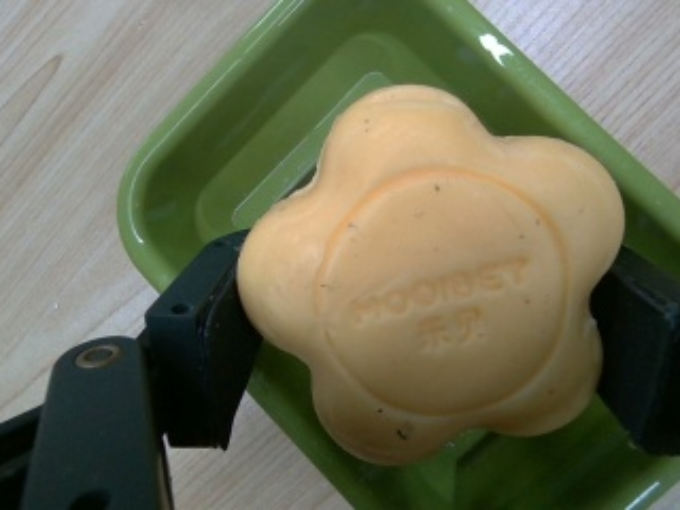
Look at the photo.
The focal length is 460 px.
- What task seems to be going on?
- Moving soap with a gripper, over a dish
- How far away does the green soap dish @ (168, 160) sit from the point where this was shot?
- 0.103 m, roughly.
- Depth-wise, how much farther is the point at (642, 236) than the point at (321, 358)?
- I'd say 0.024 m.
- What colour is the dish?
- The dish is green.
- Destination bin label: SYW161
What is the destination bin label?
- SYW161
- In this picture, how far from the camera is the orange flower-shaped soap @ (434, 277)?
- The camera is 0.062 m from the orange flower-shaped soap @ (434, 277).
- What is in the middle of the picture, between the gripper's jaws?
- It looks like a flower-shaped bar of soap with lettering pressed into it.
